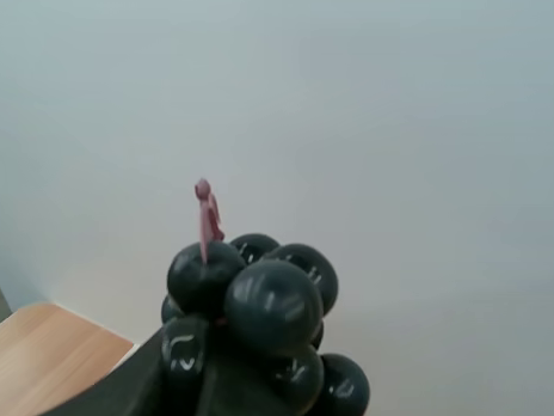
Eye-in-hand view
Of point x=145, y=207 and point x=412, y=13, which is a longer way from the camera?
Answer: Point x=145, y=207
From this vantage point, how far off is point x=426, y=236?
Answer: Around 0.349 metres
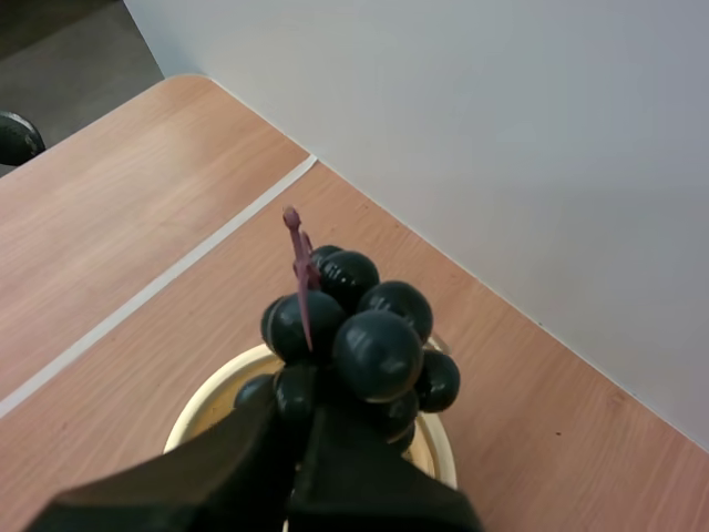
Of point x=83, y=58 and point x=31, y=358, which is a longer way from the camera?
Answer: Point x=83, y=58
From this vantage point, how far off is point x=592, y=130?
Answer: Around 0.198 metres
